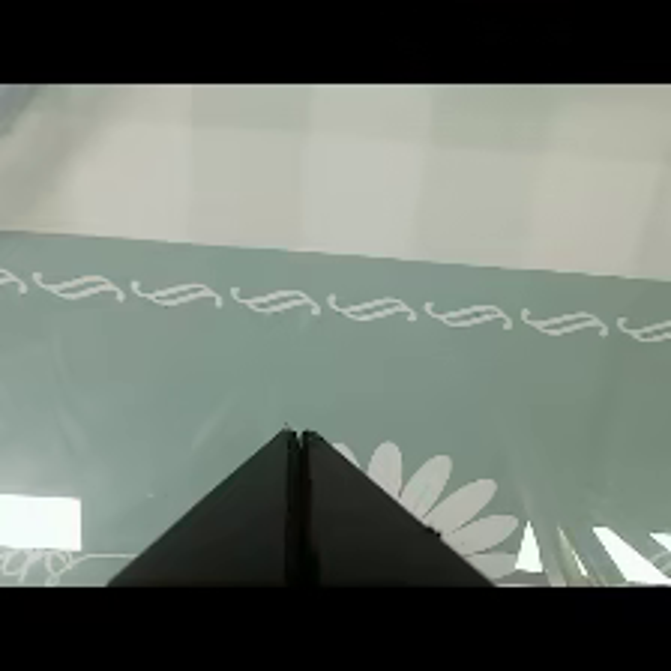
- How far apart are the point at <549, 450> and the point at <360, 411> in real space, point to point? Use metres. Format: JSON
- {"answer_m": 0.076}
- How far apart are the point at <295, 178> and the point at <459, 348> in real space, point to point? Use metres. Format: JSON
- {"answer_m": 0.087}
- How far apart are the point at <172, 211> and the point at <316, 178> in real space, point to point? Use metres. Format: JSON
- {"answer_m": 0.051}
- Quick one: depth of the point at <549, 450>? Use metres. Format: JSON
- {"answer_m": 0.281}
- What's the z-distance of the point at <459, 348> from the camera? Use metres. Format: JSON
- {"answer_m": 0.266}
